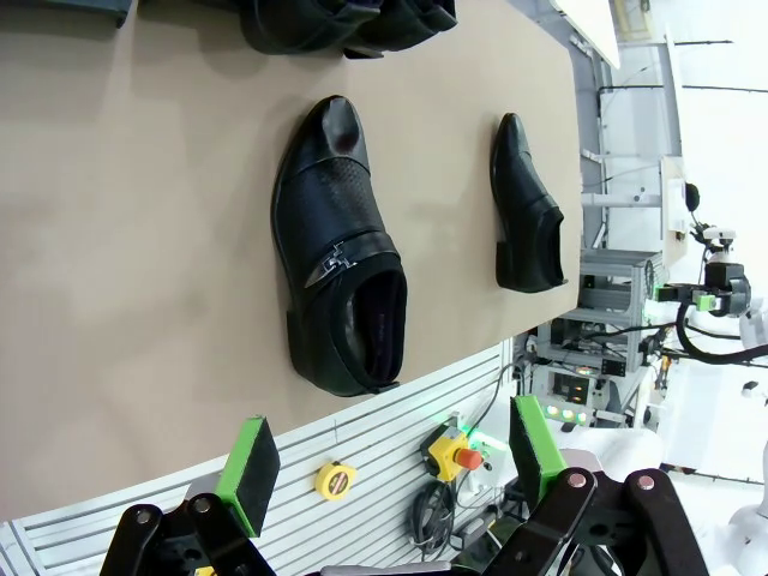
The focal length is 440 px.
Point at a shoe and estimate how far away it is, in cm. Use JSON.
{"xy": [340, 257], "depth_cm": 34.5}
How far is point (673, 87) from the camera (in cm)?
310.1
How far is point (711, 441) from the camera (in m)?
2.797
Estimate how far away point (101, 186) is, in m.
0.266
